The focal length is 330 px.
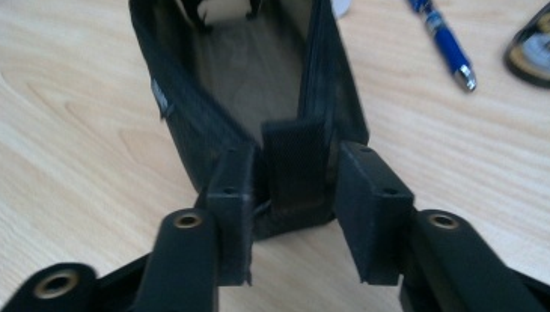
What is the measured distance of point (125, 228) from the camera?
0.564ft

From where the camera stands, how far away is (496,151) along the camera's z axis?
0.18 m

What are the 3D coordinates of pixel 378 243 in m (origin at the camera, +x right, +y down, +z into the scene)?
(0.024, 0.020, 0.077)

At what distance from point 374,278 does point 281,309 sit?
0.07 meters

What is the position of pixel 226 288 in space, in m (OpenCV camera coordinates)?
(-0.022, 0.061, 0.149)

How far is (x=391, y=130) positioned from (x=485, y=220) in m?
0.07

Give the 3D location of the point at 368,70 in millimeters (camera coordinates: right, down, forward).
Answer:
(64, -59, 227)

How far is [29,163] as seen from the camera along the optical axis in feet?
0.67

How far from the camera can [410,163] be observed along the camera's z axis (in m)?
0.18

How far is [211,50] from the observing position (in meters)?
0.24

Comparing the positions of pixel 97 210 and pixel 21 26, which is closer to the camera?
pixel 97 210

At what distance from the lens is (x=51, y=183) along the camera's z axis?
193 millimetres

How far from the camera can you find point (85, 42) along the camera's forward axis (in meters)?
0.28

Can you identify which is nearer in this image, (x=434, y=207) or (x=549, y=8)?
(x=434, y=207)

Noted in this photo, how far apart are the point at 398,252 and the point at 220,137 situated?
6.8 centimetres

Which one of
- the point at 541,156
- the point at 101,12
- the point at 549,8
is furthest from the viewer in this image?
the point at 101,12

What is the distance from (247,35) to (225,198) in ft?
0.67

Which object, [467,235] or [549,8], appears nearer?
[467,235]

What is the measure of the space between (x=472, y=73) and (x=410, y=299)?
18.7 cm

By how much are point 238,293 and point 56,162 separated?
5.73 inches

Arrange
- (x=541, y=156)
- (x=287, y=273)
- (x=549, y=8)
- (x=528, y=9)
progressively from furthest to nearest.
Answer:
(x=528, y=9) > (x=549, y=8) > (x=541, y=156) > (x=287, y=273)

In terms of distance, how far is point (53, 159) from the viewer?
204 millimetres

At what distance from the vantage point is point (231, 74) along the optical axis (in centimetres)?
22.8
